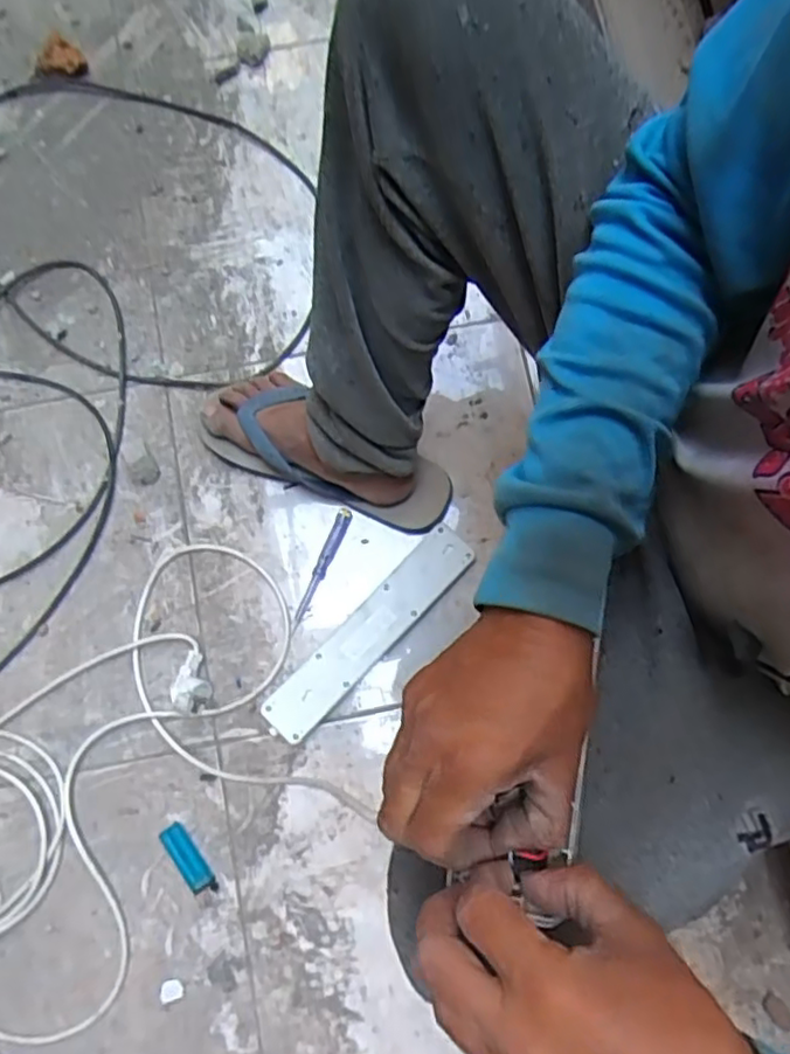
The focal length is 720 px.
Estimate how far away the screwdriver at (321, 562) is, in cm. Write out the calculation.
Edges: (347, 509), (294, 630)
Real span across the line of sight ~ 13.9 cm
Apparent span = sqrt((347 - 294)**2 + (630 - 509)**2) = 132 px
Depth = focal length * real span / apparent span = 720 * 13.9 / 132 = 75.8 cm
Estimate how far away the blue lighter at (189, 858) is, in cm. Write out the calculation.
Edges: (171, 823), (214, 892)
Real span across the line of sight ~ 7.9 cm
Apparent span = sqrt((214 - 171)**2 + (892 - 823)**2) = 81 px
Depth = focal length * real span / apparent span = 720 * 7.9 / 81 = 70.2 cm
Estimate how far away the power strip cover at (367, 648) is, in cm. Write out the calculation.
Edges: (460, 540), (273, 731)
Real span across the line of sight ~ 27.5 cm
Apparent span = sqrt((460 - 273)**2 + (731 - 540)**2) = 267 px
Depth = focal length * real span / apparent span = 720 * 27.5 / 267 = 74.2 cm
